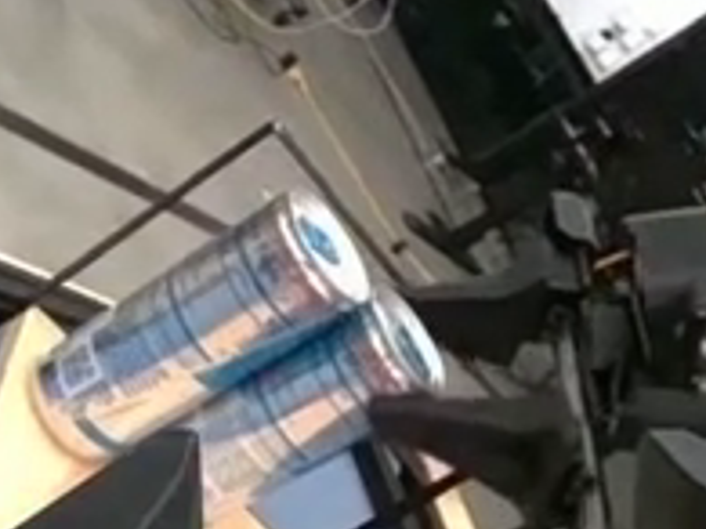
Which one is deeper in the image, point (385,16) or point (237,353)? point (385,16)
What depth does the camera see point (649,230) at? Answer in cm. 46.8 cm
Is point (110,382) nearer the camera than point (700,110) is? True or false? true
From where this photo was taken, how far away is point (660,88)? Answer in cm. 356.2 cm
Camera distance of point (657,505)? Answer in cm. 10.1 cm
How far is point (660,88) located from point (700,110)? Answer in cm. 13.6 cm
